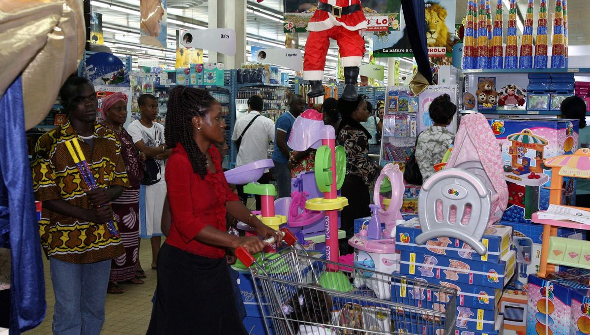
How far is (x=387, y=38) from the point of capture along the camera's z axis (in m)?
8.84

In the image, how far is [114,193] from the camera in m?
3.04

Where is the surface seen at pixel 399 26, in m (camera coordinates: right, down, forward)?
(1.66, -2.23, 8.73)

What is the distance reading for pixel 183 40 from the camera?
7.32 m

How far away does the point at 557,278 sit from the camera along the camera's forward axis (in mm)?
2963

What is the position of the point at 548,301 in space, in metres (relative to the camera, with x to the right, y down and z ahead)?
(1.33, 0.70, 2.89)

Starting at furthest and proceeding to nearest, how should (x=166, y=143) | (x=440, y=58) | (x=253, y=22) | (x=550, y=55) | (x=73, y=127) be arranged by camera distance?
(x=253, y=22) → (x=440, y=58) → (x=550, y=55) → (x=73, y=127) → (x=166, y=143)

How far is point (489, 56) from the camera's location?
571cm

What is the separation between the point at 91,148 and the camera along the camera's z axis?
3.03m

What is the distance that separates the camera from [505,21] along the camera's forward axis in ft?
58.6

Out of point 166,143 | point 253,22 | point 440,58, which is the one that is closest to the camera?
point 166,143

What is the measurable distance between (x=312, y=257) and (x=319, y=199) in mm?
868

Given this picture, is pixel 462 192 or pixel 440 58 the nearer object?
pixel 462 192

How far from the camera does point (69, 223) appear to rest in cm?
285

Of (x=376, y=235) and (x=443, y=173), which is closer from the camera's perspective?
(x=443, y=173)

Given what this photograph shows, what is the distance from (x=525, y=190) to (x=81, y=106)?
2.80 meters

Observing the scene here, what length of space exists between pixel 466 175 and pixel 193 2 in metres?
14.5

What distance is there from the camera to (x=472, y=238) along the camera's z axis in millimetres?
2785

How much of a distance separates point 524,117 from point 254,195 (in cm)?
401

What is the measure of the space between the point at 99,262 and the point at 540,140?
2.78 meters

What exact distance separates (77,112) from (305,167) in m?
3.51

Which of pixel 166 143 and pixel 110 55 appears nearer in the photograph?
pixel 166 143

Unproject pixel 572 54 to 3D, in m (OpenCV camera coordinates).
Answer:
(2.94, -1.19, 5.82)
